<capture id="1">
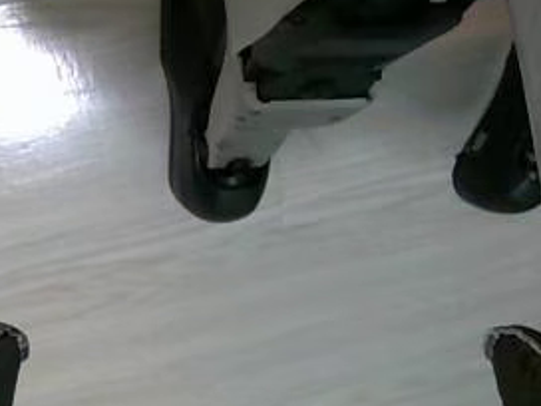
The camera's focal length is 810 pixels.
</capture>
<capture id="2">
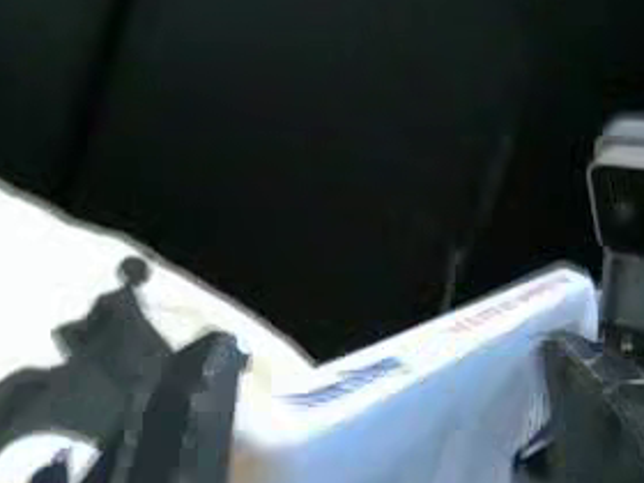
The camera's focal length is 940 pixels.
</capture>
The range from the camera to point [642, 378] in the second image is 3.7 inches.
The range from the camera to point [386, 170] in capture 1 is 22.9 inches.
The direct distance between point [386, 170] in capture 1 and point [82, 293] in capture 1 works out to 9.0 inches.
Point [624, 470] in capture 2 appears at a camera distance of 3.3 inches.
